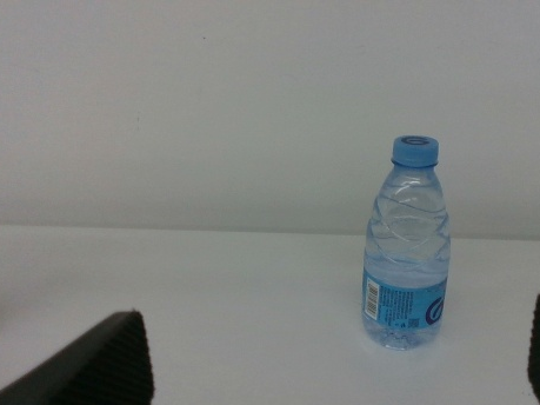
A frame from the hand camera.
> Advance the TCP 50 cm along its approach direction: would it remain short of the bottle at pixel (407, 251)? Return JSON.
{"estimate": false}
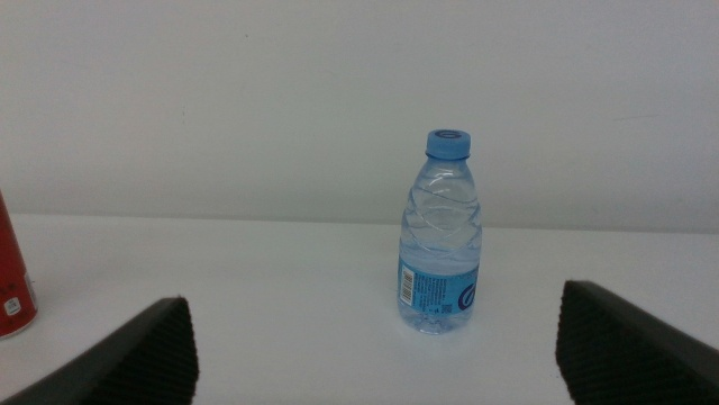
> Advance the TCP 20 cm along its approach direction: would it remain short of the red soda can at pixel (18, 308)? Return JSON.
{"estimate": true}
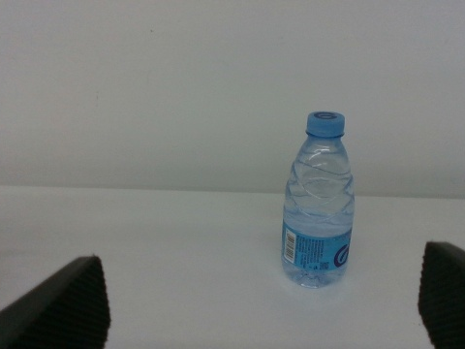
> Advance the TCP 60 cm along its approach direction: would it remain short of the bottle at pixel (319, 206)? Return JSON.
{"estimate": false}
